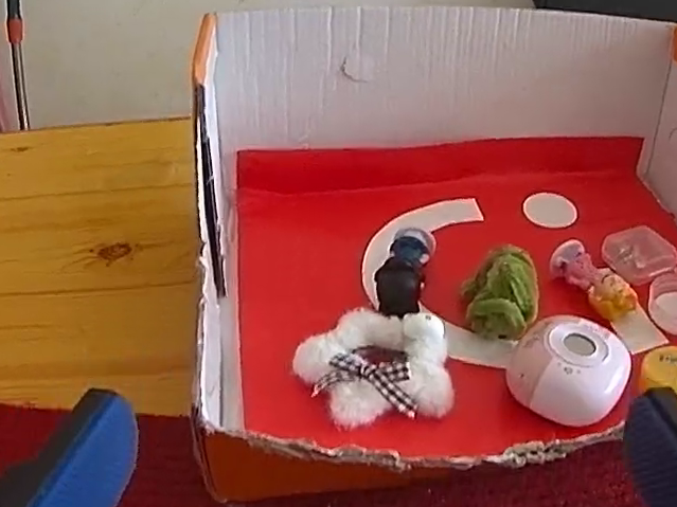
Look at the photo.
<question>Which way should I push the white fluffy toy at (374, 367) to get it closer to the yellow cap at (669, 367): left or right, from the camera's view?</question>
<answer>right</answer>
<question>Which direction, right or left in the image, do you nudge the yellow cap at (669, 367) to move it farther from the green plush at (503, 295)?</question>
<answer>right</answer>
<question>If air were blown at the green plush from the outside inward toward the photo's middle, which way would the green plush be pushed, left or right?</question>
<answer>left</answer>
